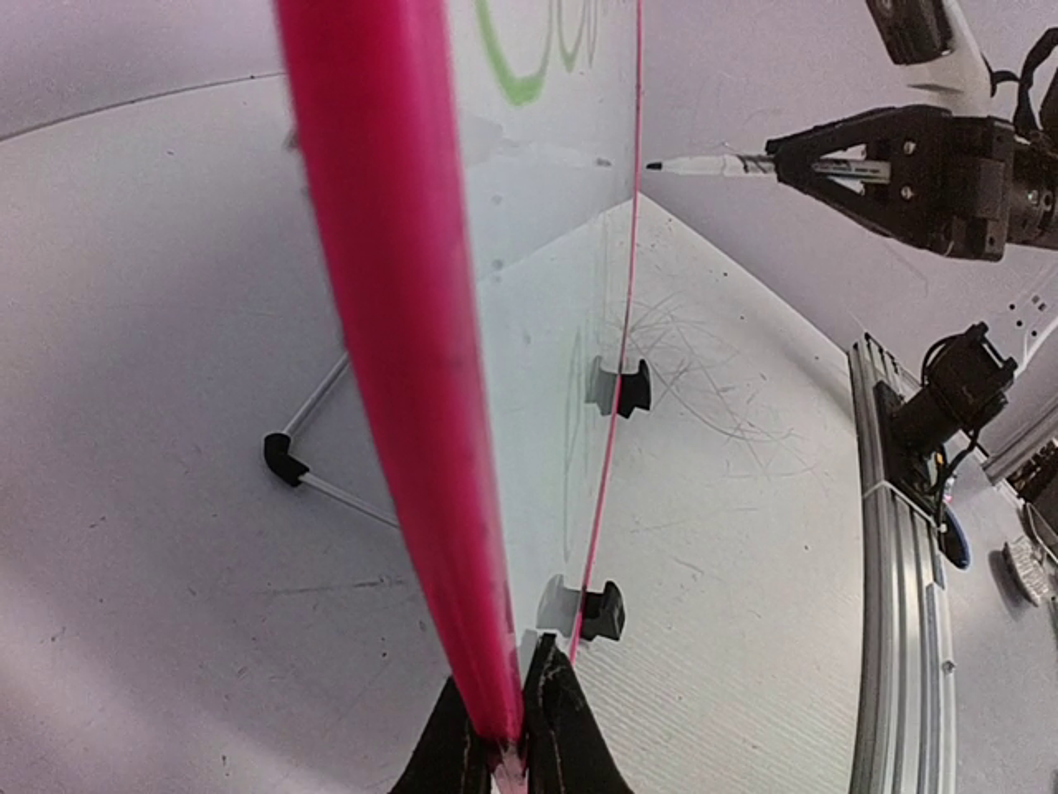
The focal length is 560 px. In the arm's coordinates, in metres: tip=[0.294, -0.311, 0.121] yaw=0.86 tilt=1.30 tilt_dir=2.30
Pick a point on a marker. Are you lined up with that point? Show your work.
Marker: at (872, 172)
Spot straight below the gripper: (382, 757)
Gap right in the image ≈ 0.140 m
Gap up in the image ≈ 0.189 m
Image right, in the arm's axes = (cos(yaw), sin(yaw)) = (cos(0.86), sin(0.86)) = (0.652, 0.758)
Image up, in the arm's axes = (-sin(yaw), cos(yaw)) = (-0.758, 0.652)
Move = gap right * image right + gap up * image up = 0.140 * (0.652, 0.758) + 0.189 * (-0.758, 0.652) = (-0.052, 0.229) m
Goal = tip + move = (0.294, -0.311) + (-0.052, 0.229) = (0.242, -0.082) m
Length of the move = sqrt((-0.052)^2 + 0.229^2) = 0.235 m
Lined up (within 0.02 m)? 0.235 >= 0.02, so no
